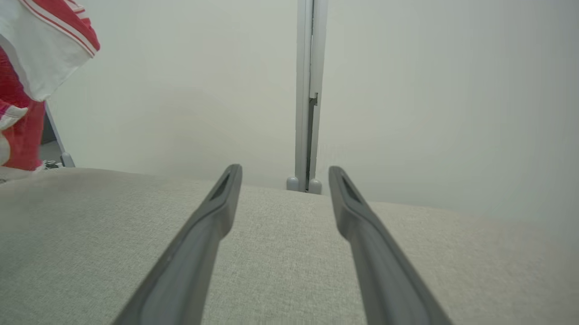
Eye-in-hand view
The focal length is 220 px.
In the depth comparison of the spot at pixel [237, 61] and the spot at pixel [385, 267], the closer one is the spot at pixel [385, 267].
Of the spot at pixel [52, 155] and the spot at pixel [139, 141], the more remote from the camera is the spot at pixel [52, 155].
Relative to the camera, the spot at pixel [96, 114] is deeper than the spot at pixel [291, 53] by 8.3in.
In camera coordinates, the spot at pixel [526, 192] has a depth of 21.0in.
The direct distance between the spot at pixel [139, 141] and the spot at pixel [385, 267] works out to 35.1in.
